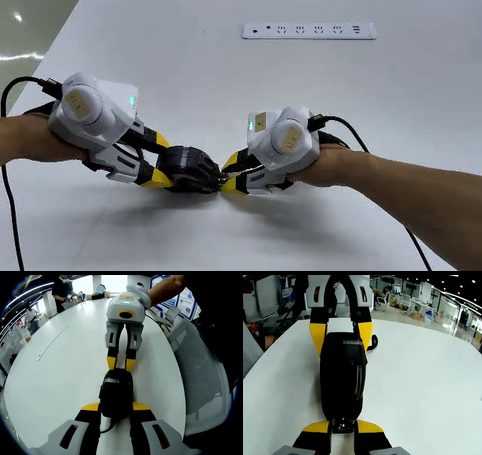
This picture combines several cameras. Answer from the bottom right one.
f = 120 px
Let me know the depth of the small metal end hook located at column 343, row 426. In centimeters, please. 10.8
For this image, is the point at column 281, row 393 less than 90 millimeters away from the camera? No.
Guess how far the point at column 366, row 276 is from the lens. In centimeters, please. 13.5
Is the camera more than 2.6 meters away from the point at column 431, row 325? Yes.
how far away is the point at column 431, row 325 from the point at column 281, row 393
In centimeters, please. 445.0
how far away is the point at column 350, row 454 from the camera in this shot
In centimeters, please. 9.6
